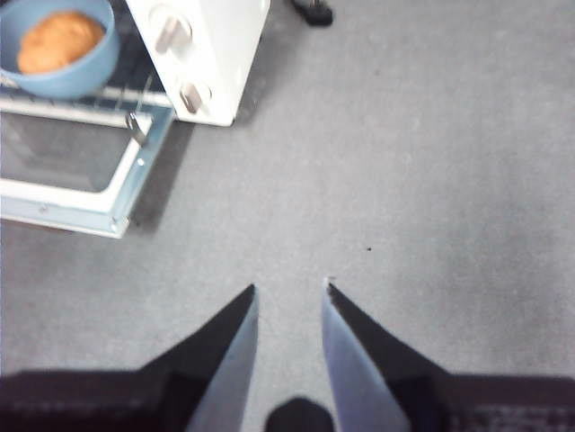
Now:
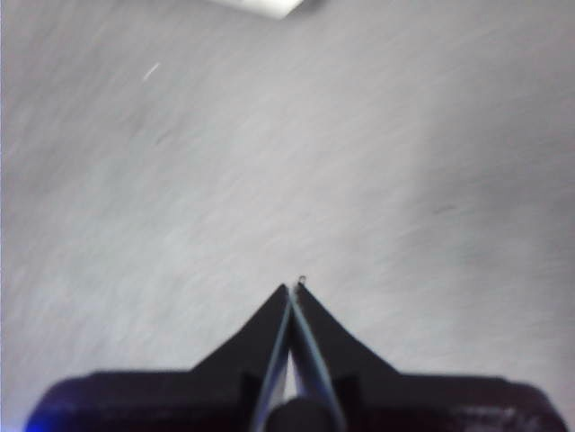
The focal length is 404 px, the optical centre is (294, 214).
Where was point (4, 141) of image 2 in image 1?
[3, 241]
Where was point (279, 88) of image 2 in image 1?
[229, 175]
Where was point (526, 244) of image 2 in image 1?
[435, 266]
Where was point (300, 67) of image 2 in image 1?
[244, 159]
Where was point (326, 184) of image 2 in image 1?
[273, 240]
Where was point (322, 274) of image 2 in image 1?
[278, 313]
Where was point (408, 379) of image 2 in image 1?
on the gripper
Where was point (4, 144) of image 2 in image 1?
[3, 243]
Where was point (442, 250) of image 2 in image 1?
[371, 279]
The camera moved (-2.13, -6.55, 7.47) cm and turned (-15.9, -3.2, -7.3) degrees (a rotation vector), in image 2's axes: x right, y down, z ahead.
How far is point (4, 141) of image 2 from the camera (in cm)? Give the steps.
In image 1: (3, 241)
Lens distortion: small
With the camera's turn undone = (3, 241) rotated by (15.9, 3.2, 7.3) degrees = (33, 93)
Shift in y = 93 - 141 = -48 px
Pixels from centre = 93 - 214 = -121 px
Depth = (focal length * move down - pixels from centre * move ahead) / shift = (404 * (-6.55) - (-121) * 7.47) / (-48) = (-2646.2 - (-903.87)) / (-48) = -1742.33 / (-48) = 36.3 cm
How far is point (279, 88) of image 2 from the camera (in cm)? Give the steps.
In image 1: (229, 175)
Lens distortion: small
With the camera's turn undone = (229, 175) rotated by (15.9, 3.2, 7.3) degrees = (262, 49)
Shift in y = 49 - 88 = -39 px
Pixels from centre = 49 - 214 = -165 px
Depth = (focal length * move down - pixels from centre * move ahead) / shift = (404 * (-6.55) - (-165) * 7.47) / (-39) = (-2646.2 - (-1232.55)) / (-39) = -1413.65 / (-39) = 36.2 cm
